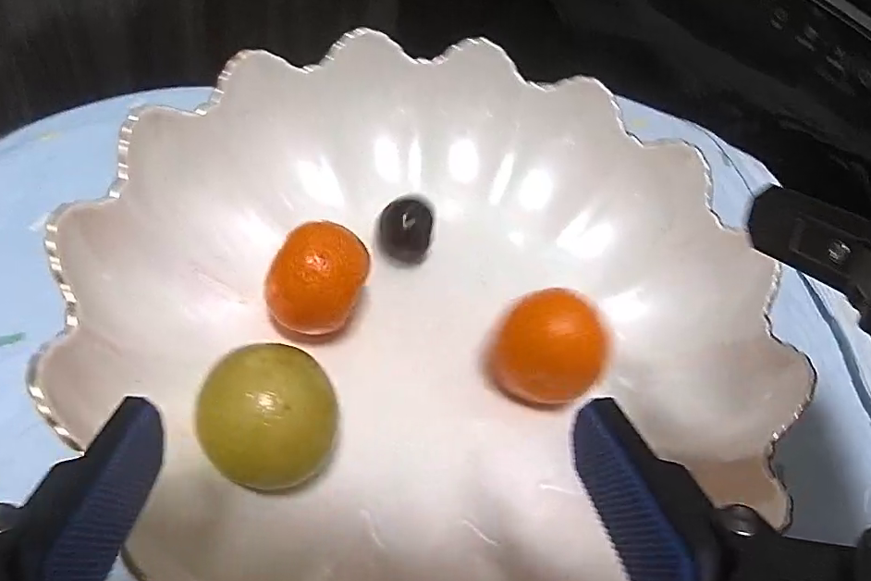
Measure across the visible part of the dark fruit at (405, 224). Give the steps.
Real size ≈ 3.1 cm
Edge pixels: (399, 262), (410, 197)
Size in pixels = √((410 − 399)² + (262 − 197)²) = 66 px
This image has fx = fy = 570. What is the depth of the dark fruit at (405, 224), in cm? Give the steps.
Depth = focal length × real size / size in pixels = 570 × 3.1 / 66 = 26.8 cm
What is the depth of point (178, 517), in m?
0.146
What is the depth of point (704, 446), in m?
0.182
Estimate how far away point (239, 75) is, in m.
0.250
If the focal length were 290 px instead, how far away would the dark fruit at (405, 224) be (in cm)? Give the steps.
Depth = focal length × real size / size in pixels = 290 × 3.1 / 66 = 13.6 cm
